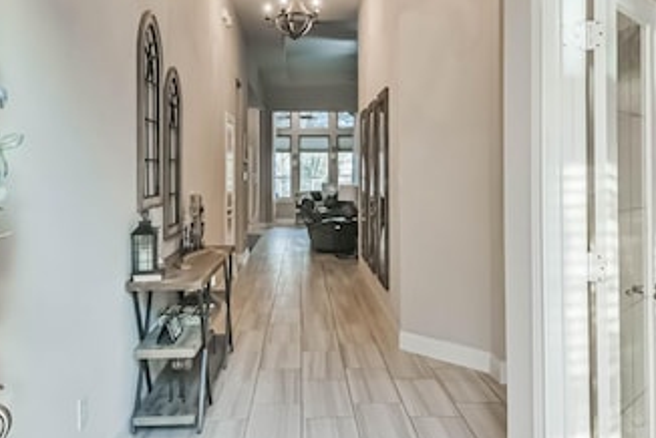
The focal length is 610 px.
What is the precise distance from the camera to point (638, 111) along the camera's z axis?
7.92 ft

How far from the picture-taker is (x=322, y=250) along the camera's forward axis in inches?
447

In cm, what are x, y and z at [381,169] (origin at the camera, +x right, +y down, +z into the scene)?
(60, -58, 689)

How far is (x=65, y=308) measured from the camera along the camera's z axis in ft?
8.20

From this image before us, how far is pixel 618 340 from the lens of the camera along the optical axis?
2222 millimetres

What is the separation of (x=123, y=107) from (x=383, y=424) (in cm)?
238

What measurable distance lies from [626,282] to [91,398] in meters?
2.36

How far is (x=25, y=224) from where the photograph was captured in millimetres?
2122

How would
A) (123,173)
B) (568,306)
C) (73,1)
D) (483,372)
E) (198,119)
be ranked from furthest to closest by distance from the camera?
(198,119), (483,372), (123,173), (73,1), (568,306)

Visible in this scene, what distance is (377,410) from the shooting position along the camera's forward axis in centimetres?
393

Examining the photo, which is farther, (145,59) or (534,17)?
(145,59)

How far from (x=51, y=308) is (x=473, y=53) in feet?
11.9

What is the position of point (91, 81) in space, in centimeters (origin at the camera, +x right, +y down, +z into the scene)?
(-111, -65, 276)

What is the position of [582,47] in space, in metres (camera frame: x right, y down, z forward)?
(0.87, -0.59, 2.06)

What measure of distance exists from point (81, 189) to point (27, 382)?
0.87m

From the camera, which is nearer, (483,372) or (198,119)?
(483,372)

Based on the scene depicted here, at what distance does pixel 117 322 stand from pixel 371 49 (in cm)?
551

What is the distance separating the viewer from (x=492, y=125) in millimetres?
4643

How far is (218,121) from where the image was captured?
7392 mm

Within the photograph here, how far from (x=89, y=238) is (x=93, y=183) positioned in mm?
260

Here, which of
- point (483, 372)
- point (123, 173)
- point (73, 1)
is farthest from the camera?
point (483, 372)

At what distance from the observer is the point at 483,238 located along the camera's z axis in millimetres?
4713

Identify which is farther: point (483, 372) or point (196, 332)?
point (483, 372)
